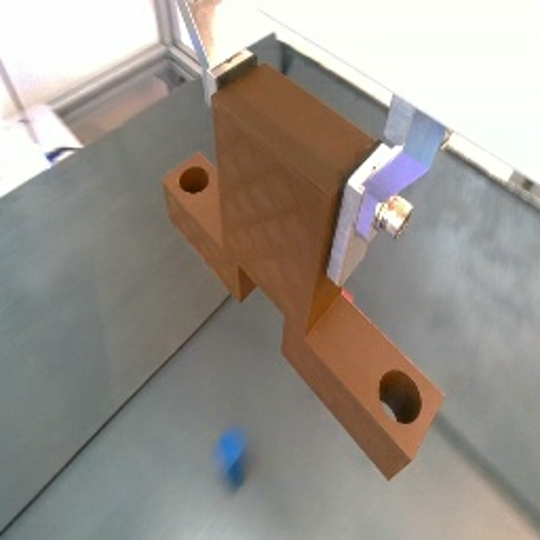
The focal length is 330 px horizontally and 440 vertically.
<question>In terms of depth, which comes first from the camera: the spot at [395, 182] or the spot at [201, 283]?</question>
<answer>The spot at [395, 182].</answer>
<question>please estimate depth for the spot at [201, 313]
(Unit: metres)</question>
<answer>0.443 metres.</answer>
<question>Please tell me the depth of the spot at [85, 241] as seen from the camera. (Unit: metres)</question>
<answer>0.359 metres.</answer>
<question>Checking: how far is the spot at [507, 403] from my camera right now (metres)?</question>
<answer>0.354 metres.</answer>
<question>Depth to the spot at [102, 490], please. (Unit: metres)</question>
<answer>0.355 metres.</answer>
